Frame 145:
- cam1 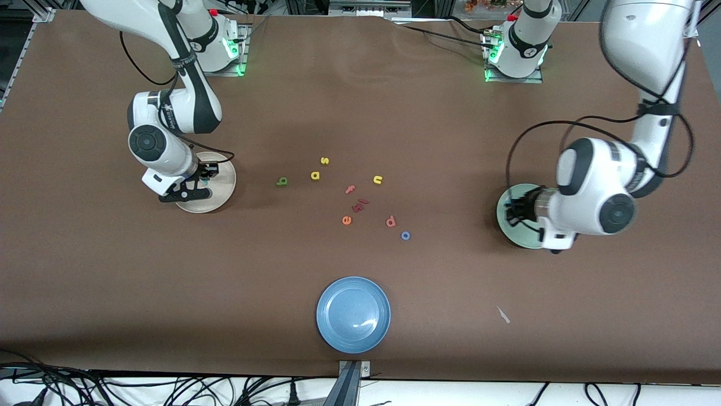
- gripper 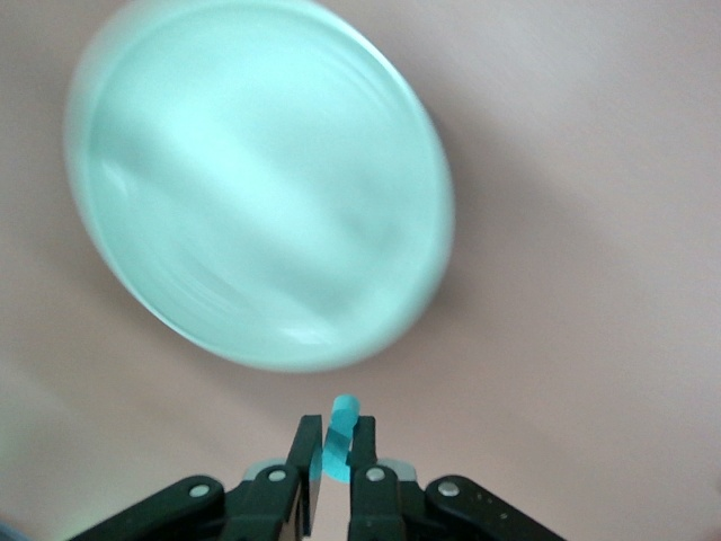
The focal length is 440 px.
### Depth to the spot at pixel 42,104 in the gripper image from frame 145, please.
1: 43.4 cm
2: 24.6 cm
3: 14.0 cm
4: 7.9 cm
2: 24.6 cm

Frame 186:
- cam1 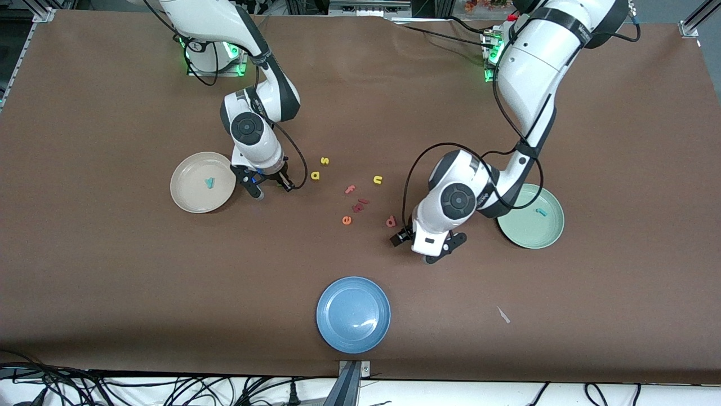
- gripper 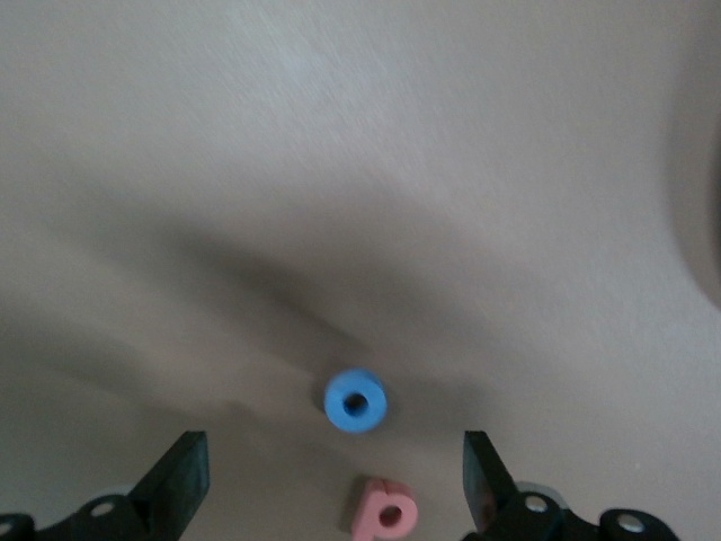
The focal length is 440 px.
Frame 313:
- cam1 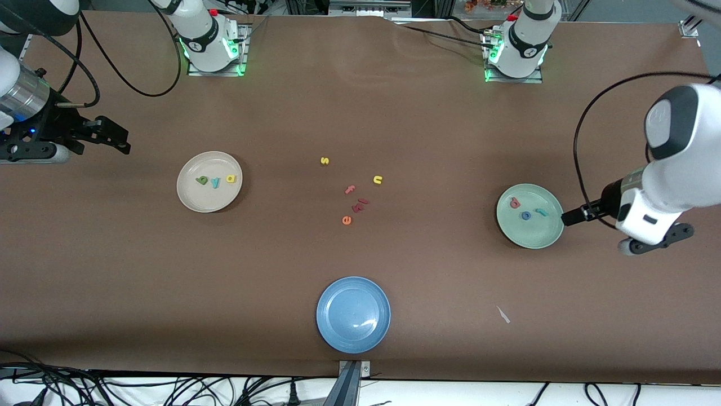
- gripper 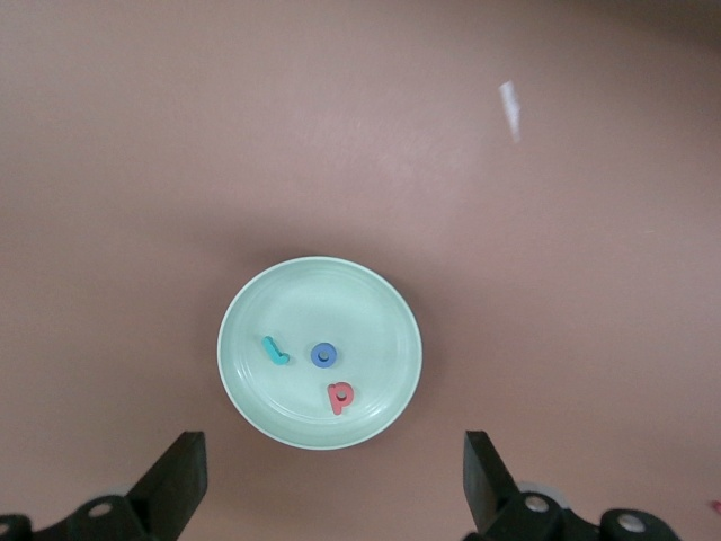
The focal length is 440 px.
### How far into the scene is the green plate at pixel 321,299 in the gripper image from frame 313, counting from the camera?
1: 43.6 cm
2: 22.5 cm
1: 43.6 cm

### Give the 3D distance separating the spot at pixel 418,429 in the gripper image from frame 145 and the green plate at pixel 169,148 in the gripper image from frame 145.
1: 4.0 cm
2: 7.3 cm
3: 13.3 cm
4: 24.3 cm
4: 24.3 cm

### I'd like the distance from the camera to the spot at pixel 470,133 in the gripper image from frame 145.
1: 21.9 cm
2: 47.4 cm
1: 21.9 cm

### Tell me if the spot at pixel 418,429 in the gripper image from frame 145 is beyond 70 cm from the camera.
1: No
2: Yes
1: No

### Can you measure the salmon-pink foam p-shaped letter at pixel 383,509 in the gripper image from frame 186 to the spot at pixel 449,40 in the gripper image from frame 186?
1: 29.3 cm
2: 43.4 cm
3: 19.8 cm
3: 19.8 cm

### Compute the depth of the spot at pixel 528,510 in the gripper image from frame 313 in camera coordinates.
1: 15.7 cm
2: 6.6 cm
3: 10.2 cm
3: 10.2 cm

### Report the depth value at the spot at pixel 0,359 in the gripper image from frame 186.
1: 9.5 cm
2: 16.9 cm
2: 16.9 cm

